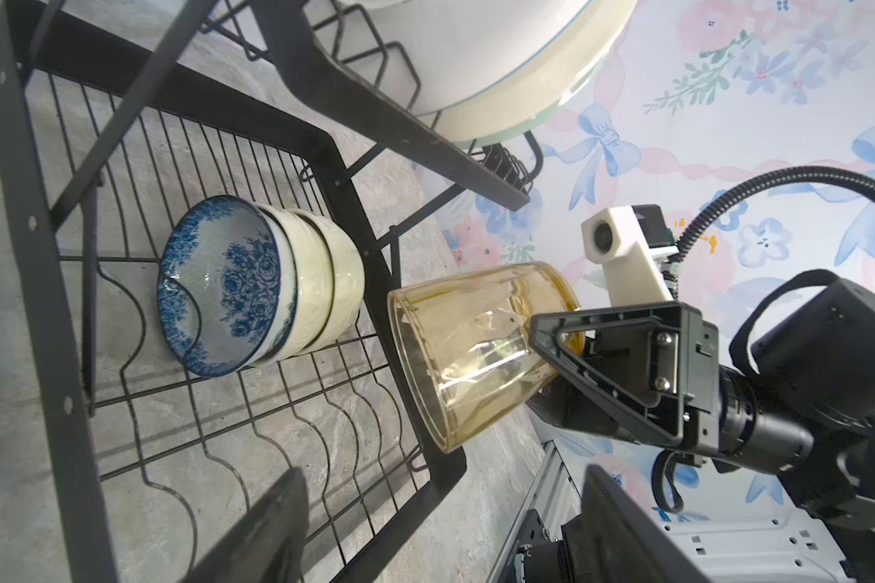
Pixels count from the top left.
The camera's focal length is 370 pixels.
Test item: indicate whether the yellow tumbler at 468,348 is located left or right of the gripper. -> Right
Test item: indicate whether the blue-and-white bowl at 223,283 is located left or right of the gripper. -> Left
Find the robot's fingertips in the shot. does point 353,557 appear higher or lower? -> Lower
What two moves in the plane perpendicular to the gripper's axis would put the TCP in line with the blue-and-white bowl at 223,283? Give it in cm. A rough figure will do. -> 18 cm left; 5 cm down
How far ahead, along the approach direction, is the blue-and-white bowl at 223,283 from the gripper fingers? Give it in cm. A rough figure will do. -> 20 cm
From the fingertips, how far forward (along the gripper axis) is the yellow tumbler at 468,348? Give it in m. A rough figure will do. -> 0.08 m
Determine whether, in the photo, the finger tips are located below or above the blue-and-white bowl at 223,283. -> Below
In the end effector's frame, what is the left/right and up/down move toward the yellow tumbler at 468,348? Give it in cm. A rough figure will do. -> 1 cm right; 2 cm down
